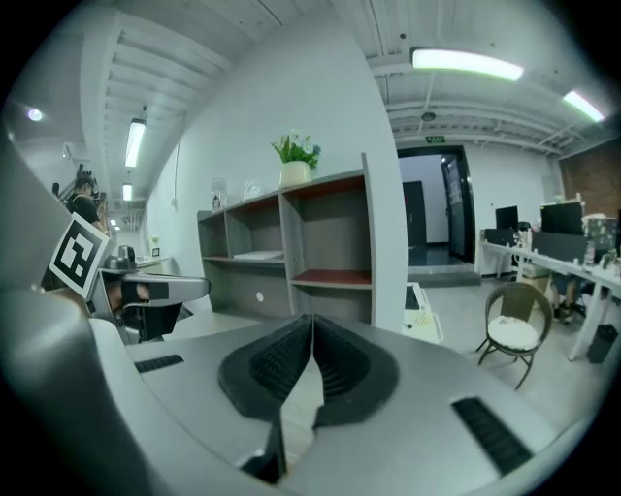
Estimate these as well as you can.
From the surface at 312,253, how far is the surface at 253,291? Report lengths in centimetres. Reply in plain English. Best guess: 40.6 cm.
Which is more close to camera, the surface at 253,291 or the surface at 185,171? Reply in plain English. That would be the surface at 253,291.
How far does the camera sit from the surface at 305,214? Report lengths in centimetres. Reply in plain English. 51.9 cm, roughly.
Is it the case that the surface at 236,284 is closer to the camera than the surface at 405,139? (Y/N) Y.
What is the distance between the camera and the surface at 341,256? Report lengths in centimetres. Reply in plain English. 47.9 cm or so.
